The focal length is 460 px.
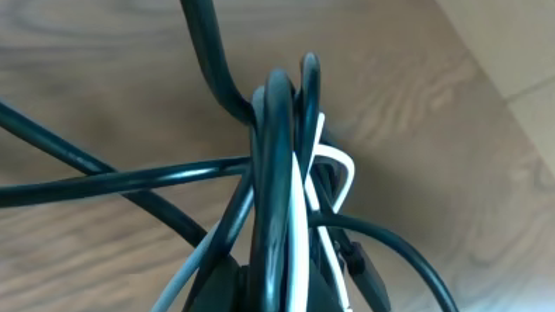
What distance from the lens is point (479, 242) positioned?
643mm

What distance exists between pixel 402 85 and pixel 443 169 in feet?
0.458

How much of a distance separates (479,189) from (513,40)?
1.109 ft

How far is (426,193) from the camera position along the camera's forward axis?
2.009 ft

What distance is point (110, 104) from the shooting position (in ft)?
1.267

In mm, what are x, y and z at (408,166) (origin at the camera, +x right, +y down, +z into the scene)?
(174, 13, 615)

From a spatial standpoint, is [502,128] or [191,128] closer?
[191,128]

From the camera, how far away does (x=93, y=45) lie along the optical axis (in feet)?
1.308

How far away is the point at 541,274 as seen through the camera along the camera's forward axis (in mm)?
705

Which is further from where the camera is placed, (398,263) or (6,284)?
(398,263)

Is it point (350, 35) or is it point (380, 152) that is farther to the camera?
point (350, 35)

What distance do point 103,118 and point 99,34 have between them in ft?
0.287

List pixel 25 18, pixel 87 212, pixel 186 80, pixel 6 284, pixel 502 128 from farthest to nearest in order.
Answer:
pixel 502 128 > pixel 186 80 > pixel 25 18 > pixel 87 212 > pixel 6 284

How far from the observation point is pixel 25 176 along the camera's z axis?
32.2cm

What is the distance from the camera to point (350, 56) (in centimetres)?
64.2

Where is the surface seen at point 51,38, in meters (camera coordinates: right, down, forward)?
(-0.193, -0.100, 0.376)

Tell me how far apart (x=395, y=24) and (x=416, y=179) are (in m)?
0.300

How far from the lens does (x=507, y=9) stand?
84.0 cm

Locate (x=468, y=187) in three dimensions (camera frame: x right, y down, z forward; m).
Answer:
(0.283, 0.046, 0.685)

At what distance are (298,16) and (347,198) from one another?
26.0 cm

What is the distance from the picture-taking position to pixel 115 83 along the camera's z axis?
1.304ft

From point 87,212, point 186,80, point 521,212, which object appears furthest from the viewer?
point 521,212

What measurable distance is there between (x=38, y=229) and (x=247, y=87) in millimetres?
257
